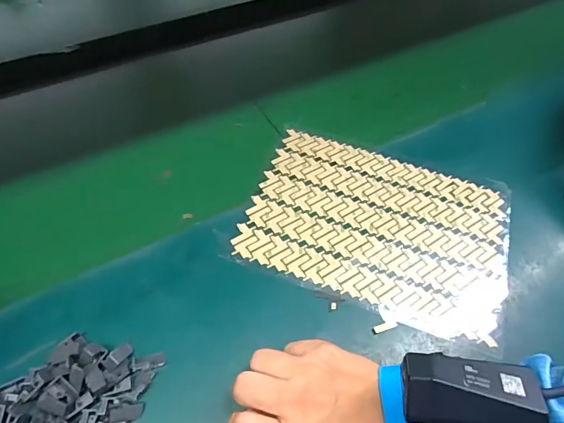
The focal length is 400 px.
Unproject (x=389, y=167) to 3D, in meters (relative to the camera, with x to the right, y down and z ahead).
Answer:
(0.114, -0.047, 0.416)

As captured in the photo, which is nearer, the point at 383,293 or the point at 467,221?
the point at 383,293

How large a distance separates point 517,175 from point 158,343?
38.7 centimetres

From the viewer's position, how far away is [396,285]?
0.34 meters

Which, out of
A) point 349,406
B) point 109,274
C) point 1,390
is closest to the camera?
point 349,406

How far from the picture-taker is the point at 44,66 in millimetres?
504

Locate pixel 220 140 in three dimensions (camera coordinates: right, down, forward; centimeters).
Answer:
(-6.8, -7.8, 43.8)

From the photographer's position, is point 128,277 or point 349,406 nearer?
point 349,406

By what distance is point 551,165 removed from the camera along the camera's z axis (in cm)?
42.2

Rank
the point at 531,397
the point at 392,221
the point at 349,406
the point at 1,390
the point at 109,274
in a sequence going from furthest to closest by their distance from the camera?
the point at 392,221 → the point at 109,274 → the point at 1,390 → the point at 349,406 → the point at 531,397

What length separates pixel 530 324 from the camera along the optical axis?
33.4cm

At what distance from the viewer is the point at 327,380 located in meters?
0.25

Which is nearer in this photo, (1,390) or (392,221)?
(1,390)

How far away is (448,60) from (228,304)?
0.46 meters

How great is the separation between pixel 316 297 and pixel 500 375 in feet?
0.51

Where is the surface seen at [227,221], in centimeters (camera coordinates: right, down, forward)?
(-5.0, 0.9, 36.8)

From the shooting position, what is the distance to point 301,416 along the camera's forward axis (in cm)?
23.8

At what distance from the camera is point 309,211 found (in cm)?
38.0

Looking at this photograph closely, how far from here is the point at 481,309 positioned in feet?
1.11

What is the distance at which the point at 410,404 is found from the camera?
207 mm

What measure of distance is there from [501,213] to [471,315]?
12.1cm

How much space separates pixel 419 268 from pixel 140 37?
0.48 meters

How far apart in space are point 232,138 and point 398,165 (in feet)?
0.60
